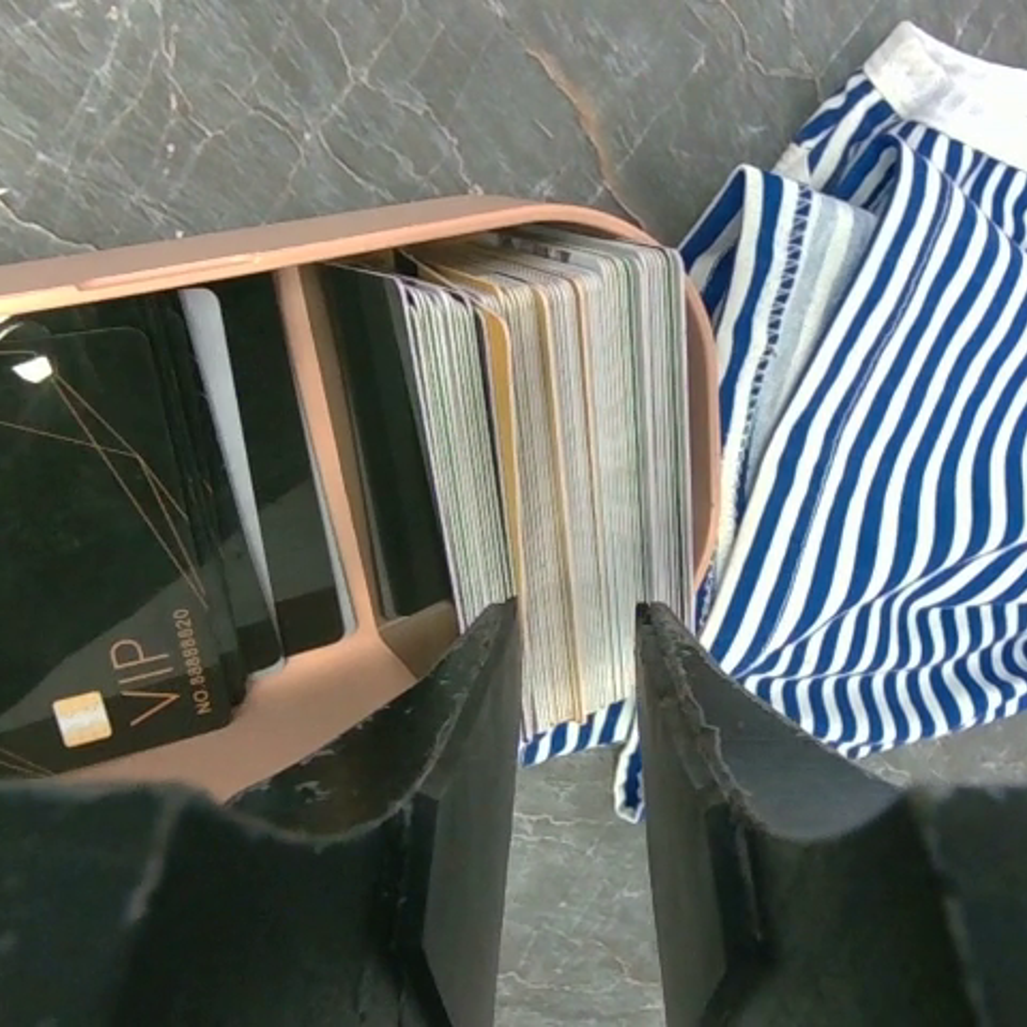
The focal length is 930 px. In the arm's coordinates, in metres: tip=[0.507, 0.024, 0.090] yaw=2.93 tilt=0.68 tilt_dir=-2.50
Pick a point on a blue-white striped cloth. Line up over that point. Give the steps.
Blue-white striped cloth: pixel (1002, 546)
Where the gripper would land: (528, 575)
Gap right in the picture: about 0.142 m
Gap up in the picture: about -0.028 m (as if seen from straight overhead; perspective puts the point's pixel above the landing spot)
Picture right, in the arm's axes = (cos(yaw), sin(yaw)) = (cos(2.93), sin(2.93)) = (-0.978, 0.210)
Picture up, in the arm's axes = (-sin(yaw), cos(yaw)) = (-0.210, -0.978)
Move = gap right * picture right + gap up * picture up = 0.142 * (-0.978, 0.210) + (-0.028) * (-0.210, -0.978) = (-0.133, 0.057) m
Goal = tip + move = (0.507, 0.024) + (-0.133, 0.057) = (0.374, 0.081) m
Distance to move = sqrt((-0.133)^2 + 0.057^2) = 0.145 m
Lined up to begin with (within 0.02 m)? 0.145 >= 0.02, so no
